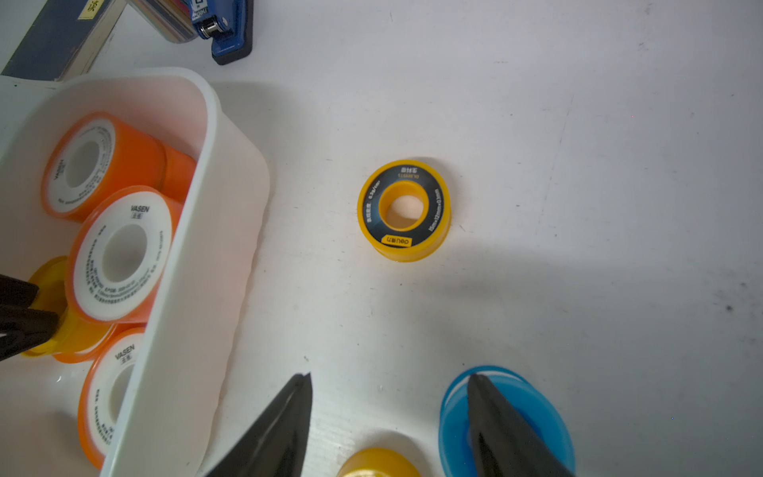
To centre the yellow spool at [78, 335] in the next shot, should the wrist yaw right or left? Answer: left
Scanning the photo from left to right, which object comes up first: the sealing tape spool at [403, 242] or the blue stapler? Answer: the blue stapler
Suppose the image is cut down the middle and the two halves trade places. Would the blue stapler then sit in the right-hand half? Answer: yes
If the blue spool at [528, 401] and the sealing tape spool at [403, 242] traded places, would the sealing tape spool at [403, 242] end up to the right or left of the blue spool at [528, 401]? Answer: right
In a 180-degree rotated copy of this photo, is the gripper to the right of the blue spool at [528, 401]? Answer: yes
